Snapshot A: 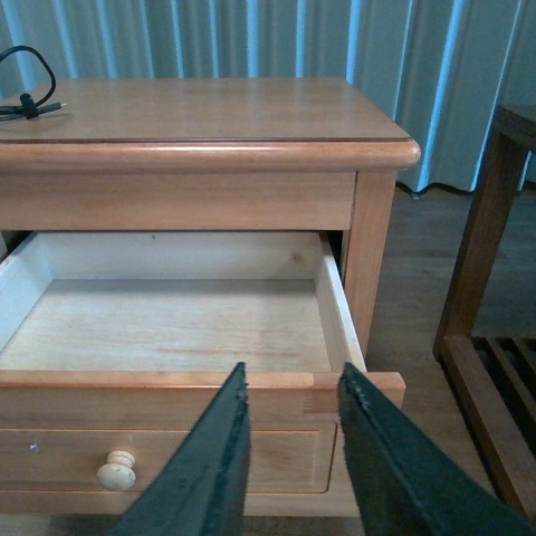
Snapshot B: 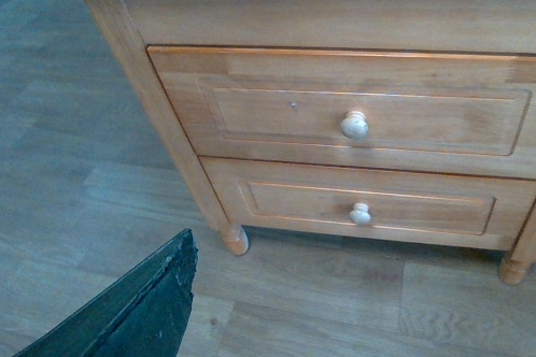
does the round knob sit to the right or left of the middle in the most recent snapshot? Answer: Right
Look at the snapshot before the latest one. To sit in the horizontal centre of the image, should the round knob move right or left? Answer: Right
